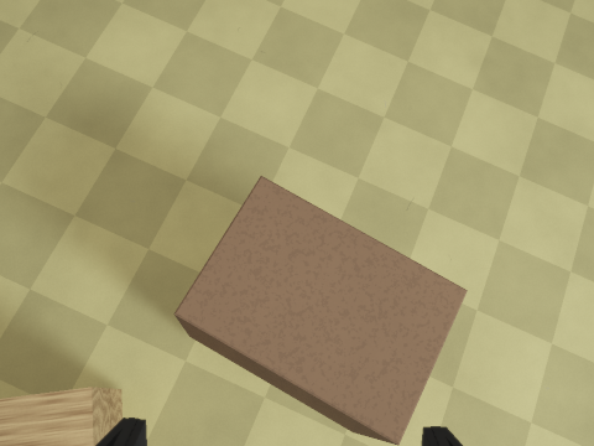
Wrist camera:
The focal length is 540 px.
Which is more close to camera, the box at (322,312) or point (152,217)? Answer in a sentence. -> It's the box at (322,312).
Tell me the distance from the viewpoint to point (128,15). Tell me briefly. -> Looks like 35.1cm.
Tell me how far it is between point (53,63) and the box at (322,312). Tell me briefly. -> Just about 23.9cm.
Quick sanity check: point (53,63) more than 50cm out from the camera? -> no
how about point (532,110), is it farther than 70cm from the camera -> no
